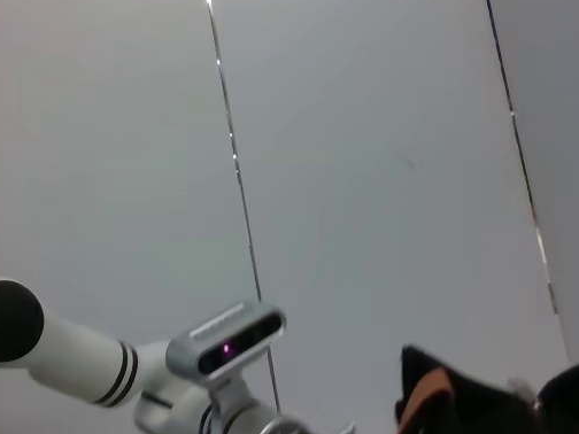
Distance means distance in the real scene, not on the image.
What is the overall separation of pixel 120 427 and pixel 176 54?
48.8cm

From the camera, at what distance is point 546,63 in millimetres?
953

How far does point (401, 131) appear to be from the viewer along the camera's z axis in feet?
3.258

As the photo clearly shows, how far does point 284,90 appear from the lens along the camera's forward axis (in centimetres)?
95.8

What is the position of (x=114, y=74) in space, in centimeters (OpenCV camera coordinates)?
(-23.0, -18.8, 90.3)

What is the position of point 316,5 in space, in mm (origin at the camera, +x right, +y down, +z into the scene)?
(38, -300, 980)

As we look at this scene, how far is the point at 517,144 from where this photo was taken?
103.4 centimetres

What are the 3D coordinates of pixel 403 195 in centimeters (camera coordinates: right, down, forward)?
(16.1, -3.0, 98.7)

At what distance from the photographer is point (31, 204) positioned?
86.6 centimetres

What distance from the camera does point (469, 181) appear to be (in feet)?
3.314

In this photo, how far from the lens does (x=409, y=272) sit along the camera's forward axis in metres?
0.981

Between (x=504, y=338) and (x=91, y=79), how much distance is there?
0.670m

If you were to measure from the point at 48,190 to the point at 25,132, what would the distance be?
7.8cm

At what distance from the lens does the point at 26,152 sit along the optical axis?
0.869m

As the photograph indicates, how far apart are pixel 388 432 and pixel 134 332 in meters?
0.366

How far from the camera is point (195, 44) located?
93.3 cm

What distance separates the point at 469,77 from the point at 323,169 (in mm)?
262

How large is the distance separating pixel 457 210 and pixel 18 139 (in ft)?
1.975
